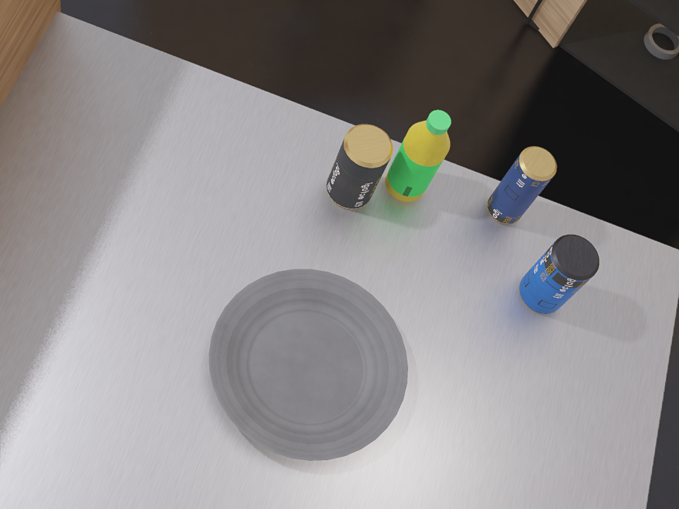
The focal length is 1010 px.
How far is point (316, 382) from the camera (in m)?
1.285
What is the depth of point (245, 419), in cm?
122.9
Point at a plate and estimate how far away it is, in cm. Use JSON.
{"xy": [308, 364], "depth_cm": 129.3}
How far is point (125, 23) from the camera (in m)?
2.351
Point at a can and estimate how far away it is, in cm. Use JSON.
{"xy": [359, 165], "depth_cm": 130.5}
